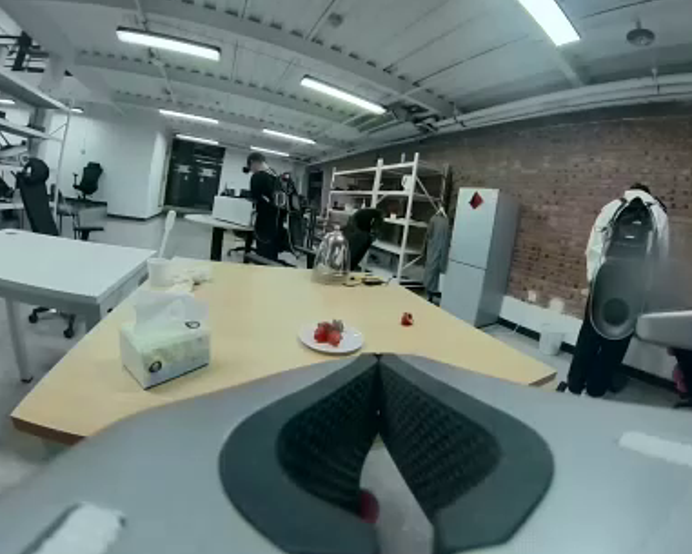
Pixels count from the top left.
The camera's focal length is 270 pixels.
Of point (431, 40) and point (157, 149), which sits deeper in the scene? Tell me briefly.
Probably point (157, 149).
Tell me the distance from the viewpoint to point (593, 151). Tell me briefly.
Roughly 1.95 m.
How far from the camera would you say point (567, 146) is? Tell me briefly.
Looks like 2.17 m.
